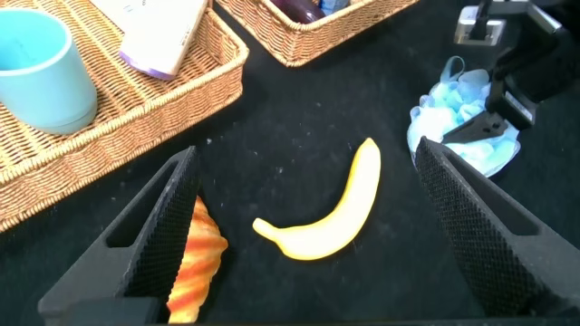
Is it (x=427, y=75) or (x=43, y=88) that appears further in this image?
(x=427, y=75)

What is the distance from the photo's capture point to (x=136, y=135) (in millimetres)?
297

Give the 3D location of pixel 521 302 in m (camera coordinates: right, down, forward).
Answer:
(0.056, 0.033, 0.069)

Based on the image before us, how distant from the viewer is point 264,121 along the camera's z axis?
0.376m

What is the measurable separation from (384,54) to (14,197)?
0.503 meters

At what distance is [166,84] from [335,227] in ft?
0.877

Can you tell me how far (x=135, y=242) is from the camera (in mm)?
75

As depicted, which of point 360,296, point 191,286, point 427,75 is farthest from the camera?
point 427,75

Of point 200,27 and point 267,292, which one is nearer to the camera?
point 267,292

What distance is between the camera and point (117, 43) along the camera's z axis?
0.379m

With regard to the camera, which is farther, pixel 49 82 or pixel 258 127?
pixel 258 127

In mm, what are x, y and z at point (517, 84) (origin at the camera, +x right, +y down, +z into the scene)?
(251, -83, 312)

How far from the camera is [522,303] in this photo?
68 mm

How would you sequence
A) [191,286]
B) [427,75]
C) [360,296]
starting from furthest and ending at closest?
[427,75] → [360,296] → [191,286]

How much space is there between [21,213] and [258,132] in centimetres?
24.7

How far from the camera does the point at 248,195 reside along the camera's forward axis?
32.6cm

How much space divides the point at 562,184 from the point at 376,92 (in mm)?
297

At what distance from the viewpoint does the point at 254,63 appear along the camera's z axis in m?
0.417

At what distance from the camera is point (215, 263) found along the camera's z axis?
26.2cm

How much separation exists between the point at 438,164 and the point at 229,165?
261mm

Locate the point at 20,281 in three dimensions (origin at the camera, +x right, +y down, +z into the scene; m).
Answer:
(-0.227, 0.103, 0.249)

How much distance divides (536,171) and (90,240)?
57.1cm

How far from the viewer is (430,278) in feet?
1.036
